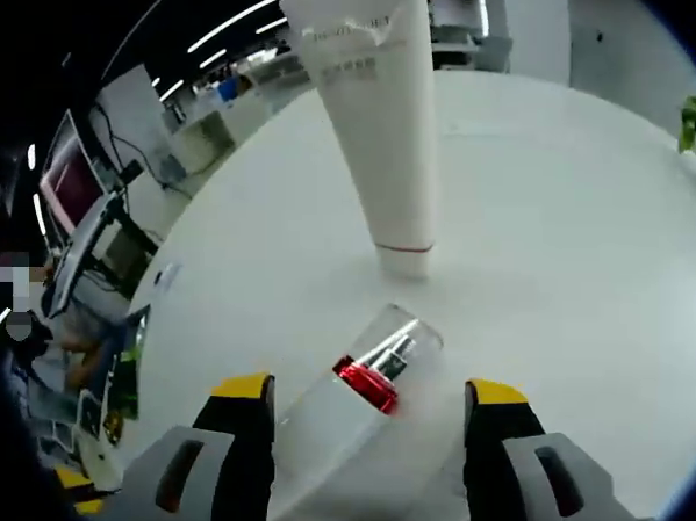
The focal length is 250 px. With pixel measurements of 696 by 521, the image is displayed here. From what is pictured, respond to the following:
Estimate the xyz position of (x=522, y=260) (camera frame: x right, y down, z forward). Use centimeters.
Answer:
(13.5, -0.1, 15.7)

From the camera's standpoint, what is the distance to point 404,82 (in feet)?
0.236

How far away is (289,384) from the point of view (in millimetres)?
153

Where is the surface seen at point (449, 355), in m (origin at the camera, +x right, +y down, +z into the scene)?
(0.062, 0.059, 0.135)

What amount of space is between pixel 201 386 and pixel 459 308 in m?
0.221

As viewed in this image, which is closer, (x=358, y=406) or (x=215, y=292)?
(x=358, y=406)

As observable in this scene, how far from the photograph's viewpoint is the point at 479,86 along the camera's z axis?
0.448 metres

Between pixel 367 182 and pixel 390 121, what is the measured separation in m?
0.037

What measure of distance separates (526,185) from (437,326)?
0.189 m

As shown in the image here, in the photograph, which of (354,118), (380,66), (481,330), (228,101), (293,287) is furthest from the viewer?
(228,101)

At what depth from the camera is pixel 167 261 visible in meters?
0.309

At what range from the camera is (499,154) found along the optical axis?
24.5 cm

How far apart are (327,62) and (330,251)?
0.160m

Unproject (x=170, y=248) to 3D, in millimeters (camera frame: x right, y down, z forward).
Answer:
(-297, -22, 331)

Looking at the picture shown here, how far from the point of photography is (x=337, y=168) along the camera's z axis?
1.003ft

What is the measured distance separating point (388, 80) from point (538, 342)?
16.9cm

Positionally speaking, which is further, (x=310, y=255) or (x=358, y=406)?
(x=310, y=255)

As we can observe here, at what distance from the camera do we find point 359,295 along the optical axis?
0.595ft

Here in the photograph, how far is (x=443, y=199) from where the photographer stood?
0.220 metres

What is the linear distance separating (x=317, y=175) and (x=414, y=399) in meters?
0.278

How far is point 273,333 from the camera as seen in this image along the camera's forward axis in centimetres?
18.2

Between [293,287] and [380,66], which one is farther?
[293,287]

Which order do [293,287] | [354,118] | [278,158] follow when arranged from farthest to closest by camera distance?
[278,158]
[293,287]
[354,118]
